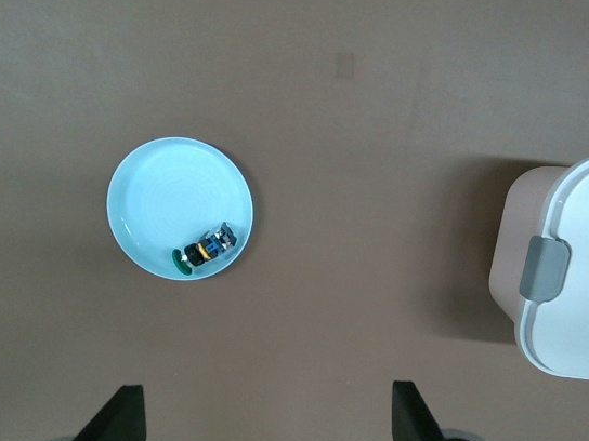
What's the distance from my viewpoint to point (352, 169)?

Approximately 53.7 centimetres

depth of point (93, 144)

Approximately 53.1 centimetres

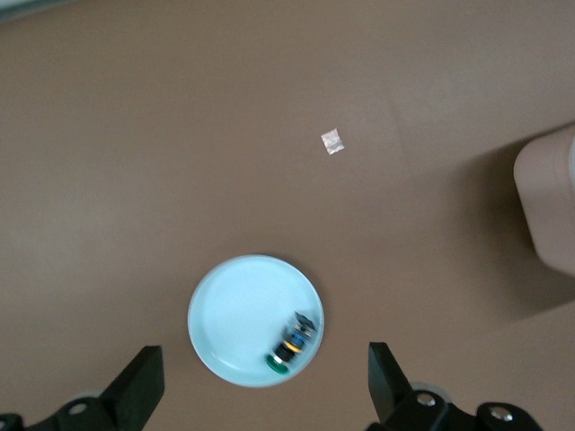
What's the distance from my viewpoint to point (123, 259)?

Approximately 48.1 centimetres

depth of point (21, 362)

Approximately 48.4 centimetres

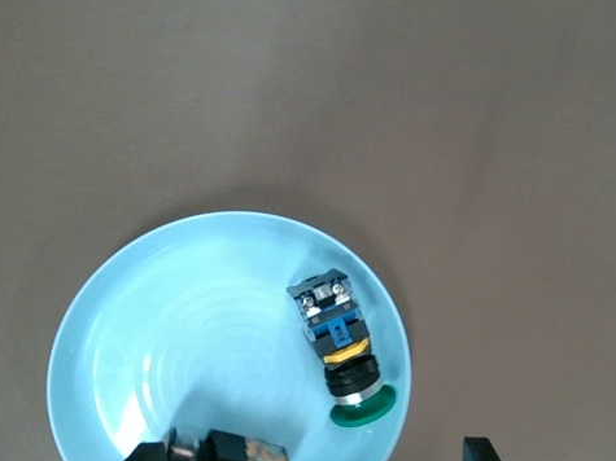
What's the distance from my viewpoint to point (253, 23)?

Approximately 27.0 centimetres

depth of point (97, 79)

Approximately 26.3 centimetres

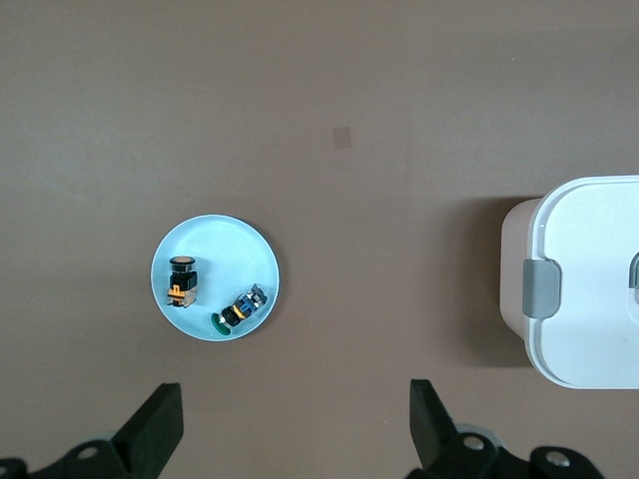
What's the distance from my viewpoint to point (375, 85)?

Approximately 54.1 centimetres

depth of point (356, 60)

Approximately 53.8 centimetres

